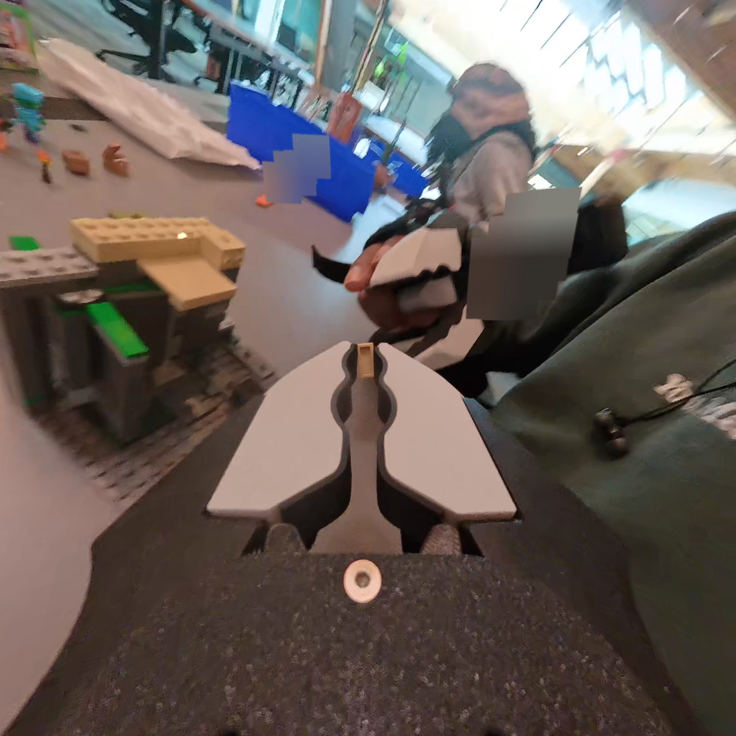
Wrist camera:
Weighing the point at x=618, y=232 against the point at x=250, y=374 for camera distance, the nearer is the point at x=618, y=232.
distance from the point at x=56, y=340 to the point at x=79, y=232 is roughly 5 cm
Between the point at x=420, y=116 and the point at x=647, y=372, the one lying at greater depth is the point at x=420, y=116.
